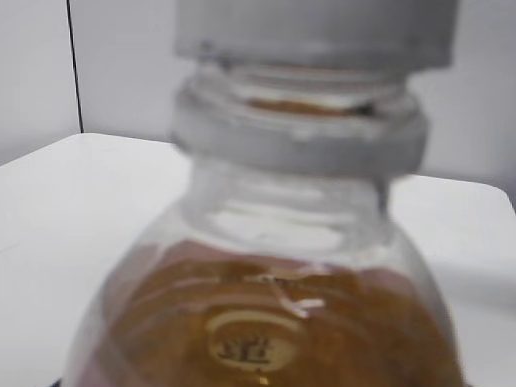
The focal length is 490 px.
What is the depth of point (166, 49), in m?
0.641
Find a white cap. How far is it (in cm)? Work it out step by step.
Location: (314, 35)
Opposite edges: (175, 36), (453, 36)
Span in pixels = 453 - 175 = 278 px
Physical span ≈ 33.1 cm
Distance from the camera = focal length · physical span / span in pixels = 490 · 33.1 / 278 = 58.3 cm
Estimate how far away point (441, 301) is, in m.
0.373
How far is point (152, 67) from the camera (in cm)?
65.6
